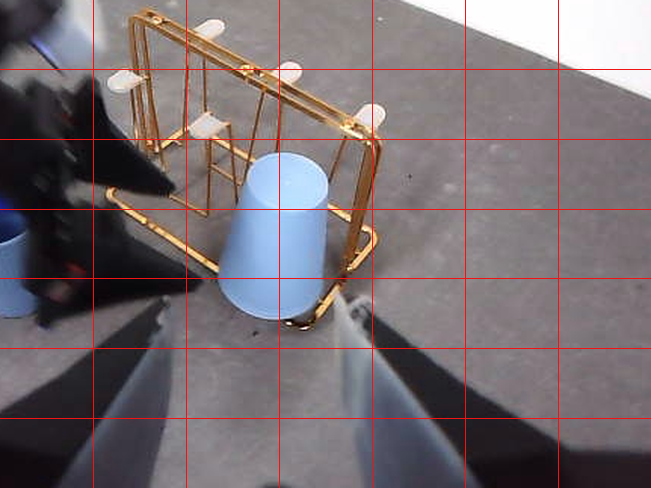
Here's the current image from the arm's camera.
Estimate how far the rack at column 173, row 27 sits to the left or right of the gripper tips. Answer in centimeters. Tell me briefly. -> I'd say 7.2 cm left.
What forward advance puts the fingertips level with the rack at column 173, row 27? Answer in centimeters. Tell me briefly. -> 42.4 cm along the approach axis.
